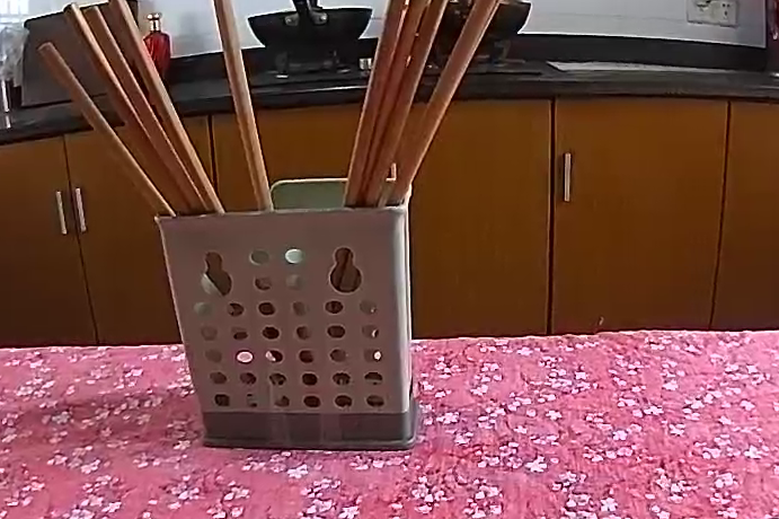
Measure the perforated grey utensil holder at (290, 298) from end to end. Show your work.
Real size ≈ 15.1 cm
Edge pixels: (281, 183), (293, 447)
Apparent size = √((293 - 281)² + (447 - 183)²) = 264 px
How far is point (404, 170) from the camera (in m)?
0.319
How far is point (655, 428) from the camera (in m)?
0.403
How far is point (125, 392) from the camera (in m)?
0.449
